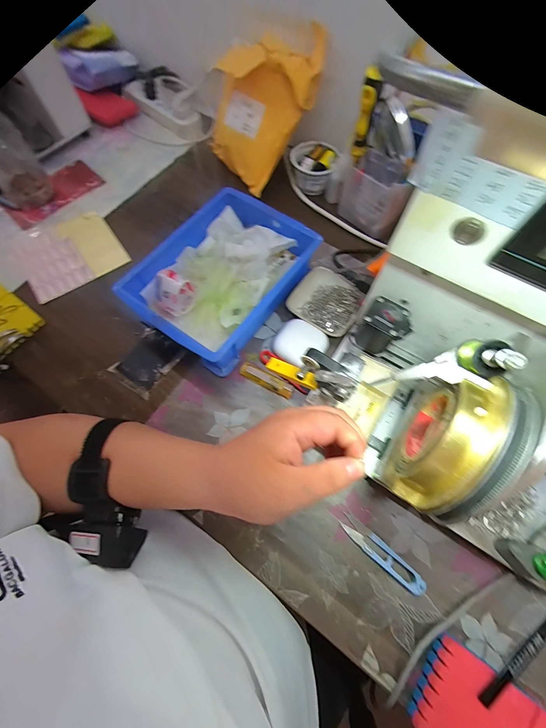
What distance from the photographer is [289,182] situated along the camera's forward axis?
54.5 cm

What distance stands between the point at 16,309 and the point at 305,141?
548mm

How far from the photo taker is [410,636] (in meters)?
0.31

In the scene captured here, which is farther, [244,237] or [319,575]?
[244,237]

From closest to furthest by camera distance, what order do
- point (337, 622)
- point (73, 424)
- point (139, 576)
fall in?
point (139, 576) < point (73, 424) < point (337, 622)

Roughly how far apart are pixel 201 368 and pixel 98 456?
19.4 centimetres

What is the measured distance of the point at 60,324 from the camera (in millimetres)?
490

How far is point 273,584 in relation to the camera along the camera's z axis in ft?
1.08

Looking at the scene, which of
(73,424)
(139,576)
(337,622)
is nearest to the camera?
(139,576)

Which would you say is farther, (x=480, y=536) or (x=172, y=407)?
(x=172, y=407)

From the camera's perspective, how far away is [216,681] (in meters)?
0.22

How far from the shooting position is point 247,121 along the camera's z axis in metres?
0.50

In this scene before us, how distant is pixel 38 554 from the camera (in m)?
0.21

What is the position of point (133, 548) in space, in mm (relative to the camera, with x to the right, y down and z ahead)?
(-116, 152, 246)

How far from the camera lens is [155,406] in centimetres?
40.8

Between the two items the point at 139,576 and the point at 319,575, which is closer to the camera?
the point at 139,576

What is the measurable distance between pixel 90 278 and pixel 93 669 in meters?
0.50

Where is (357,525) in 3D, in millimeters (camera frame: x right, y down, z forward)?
(99, 190, 349)

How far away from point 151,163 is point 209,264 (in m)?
0.29

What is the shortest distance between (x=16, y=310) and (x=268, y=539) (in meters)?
0.50

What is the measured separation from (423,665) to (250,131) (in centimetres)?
74.6

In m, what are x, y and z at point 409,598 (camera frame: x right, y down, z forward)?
(0.148, 0.254, 0.322)

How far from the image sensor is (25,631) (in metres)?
0.18
